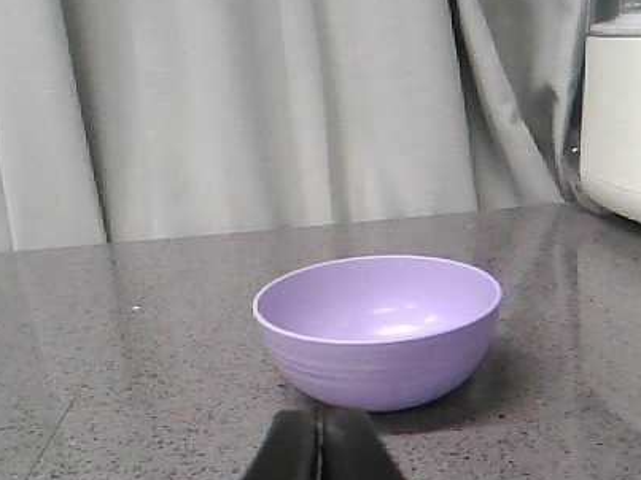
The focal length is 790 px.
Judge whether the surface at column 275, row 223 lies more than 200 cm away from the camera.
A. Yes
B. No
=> B
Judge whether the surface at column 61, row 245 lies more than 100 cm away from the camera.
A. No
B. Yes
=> A
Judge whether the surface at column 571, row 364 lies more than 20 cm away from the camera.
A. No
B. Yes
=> B
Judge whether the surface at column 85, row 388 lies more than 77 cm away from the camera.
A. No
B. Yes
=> A
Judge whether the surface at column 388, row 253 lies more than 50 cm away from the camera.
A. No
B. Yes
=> B
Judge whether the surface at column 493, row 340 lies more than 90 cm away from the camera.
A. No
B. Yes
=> A
